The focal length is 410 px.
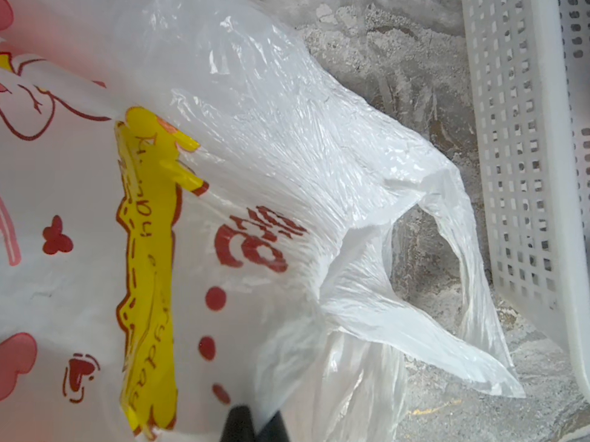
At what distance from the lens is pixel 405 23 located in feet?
0.976

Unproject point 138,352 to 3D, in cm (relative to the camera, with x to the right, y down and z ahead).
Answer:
(-6.3, 4.8, 15.8)

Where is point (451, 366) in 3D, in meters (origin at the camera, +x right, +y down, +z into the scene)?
(0.104, 0.091, 0.290)

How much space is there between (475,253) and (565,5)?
0.200 m

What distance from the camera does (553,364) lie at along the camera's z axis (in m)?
0.336

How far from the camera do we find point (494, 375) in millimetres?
300

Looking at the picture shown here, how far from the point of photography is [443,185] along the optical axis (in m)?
0.285

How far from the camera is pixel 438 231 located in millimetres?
307

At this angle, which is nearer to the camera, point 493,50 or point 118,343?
point 118,343

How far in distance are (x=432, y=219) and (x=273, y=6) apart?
0.180 m

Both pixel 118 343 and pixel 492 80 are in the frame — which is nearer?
pixel 118 343

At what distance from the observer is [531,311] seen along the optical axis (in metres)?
0.279

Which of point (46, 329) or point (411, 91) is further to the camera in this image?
point (411, 91)

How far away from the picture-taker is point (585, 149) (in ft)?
1.108

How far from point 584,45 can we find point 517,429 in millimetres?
282

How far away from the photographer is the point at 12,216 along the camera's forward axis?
0.211 m

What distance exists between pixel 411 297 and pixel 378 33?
0.589 ft

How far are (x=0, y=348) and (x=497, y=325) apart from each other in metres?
0.313

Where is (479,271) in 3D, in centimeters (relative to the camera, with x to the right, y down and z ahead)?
(12.6, 3.2, 29.7)

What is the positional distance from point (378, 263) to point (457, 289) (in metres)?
0.080

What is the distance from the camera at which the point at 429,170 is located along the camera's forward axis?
0.918 ft
